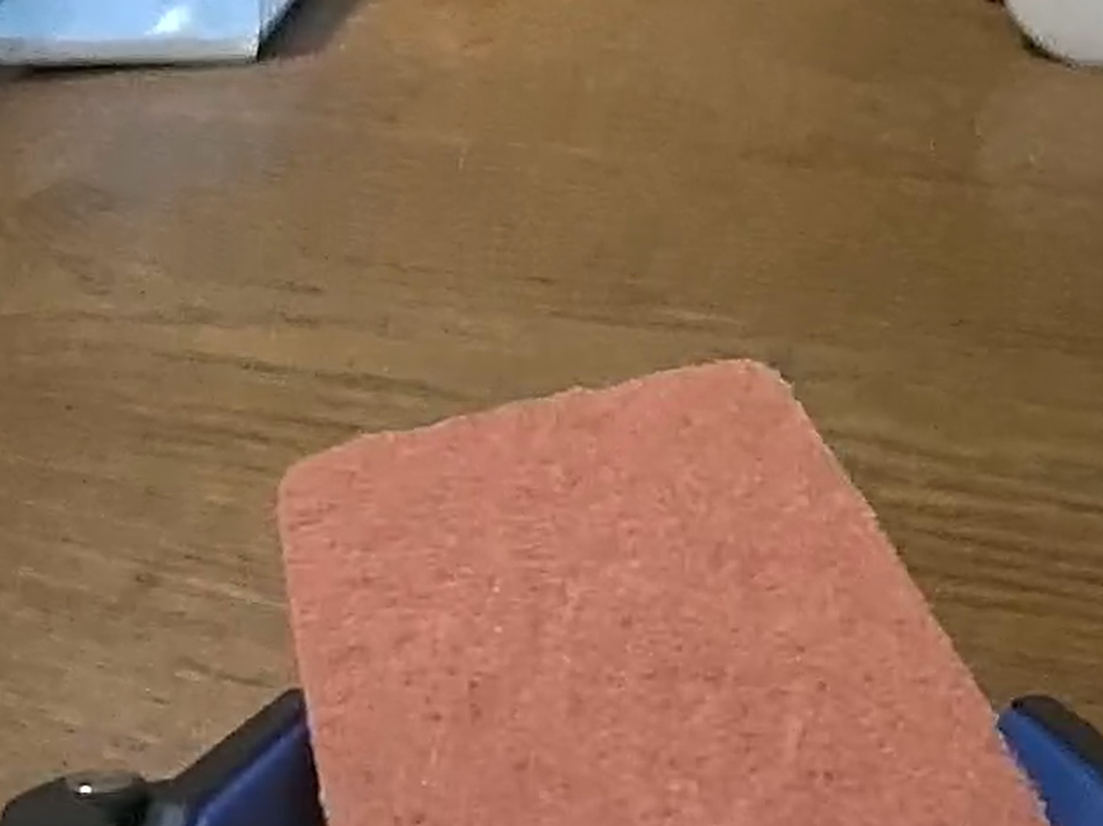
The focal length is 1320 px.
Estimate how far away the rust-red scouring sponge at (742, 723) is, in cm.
13.4
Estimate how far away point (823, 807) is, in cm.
12.2
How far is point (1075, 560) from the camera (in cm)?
21.0
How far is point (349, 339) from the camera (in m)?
0.26
